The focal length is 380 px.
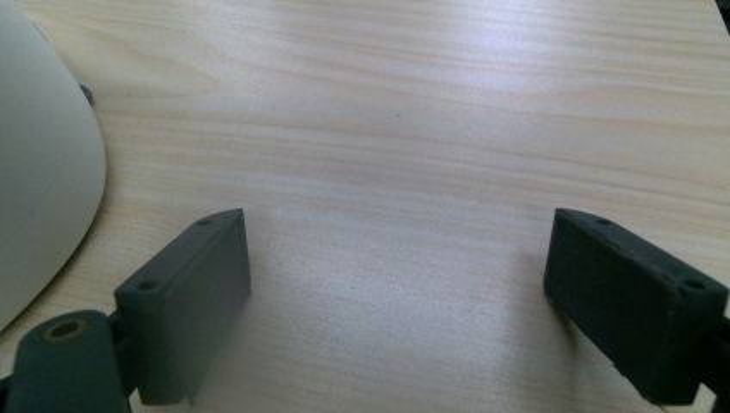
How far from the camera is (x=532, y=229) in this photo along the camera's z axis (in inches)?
4.59

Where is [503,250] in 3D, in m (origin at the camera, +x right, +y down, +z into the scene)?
(0.042, 0.013, 0.113)

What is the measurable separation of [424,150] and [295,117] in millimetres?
48

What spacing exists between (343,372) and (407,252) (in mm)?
38

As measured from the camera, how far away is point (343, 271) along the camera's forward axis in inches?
4.31

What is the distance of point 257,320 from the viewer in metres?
0.102

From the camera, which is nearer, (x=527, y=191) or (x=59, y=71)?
(x=59, y=71)

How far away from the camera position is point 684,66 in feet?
0.502

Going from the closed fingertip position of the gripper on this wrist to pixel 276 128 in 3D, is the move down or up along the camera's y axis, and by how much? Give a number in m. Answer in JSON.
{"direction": "up", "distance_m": 0.035}

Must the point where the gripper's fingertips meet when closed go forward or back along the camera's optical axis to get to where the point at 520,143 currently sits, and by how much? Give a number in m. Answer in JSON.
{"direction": "forward", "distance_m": 0.020}

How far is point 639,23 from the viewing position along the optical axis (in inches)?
6.52

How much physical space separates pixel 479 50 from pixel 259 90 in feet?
0.300

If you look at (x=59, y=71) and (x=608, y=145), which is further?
(x=608, y=145)

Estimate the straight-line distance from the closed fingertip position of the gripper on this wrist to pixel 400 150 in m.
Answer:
0.032

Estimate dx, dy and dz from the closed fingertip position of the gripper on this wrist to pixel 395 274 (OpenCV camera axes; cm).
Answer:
(0.0, 1.3, -0.3)

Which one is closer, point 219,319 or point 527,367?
point 219,319

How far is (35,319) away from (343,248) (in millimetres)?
83

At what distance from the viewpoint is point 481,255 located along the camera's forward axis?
0.112m

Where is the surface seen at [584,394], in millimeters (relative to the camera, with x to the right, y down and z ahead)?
(56, 48, 95)

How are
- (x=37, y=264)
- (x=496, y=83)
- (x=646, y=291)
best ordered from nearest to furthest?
(x=646, y=291), (x=37, y=264), (x=496, y=83)

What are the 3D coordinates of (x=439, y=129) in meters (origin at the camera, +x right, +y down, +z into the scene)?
(0.027, -0.028, 0.135)

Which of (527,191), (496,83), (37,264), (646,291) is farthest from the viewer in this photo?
(496,83)

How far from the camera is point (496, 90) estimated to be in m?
0.145

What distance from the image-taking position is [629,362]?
0.223 feet

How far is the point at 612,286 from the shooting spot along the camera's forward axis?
7.1 cm

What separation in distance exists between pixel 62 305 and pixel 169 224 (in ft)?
0.112

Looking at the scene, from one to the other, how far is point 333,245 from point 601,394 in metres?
0.081
